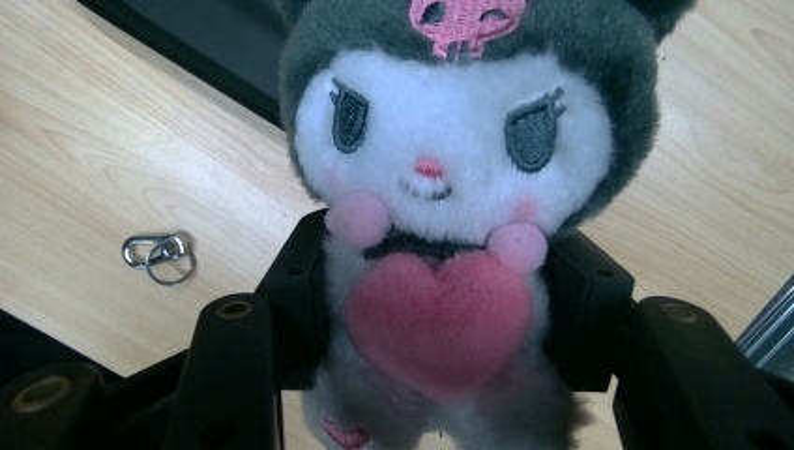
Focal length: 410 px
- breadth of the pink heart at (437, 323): 3.0 centimetres
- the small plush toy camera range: 6.8 centimetres
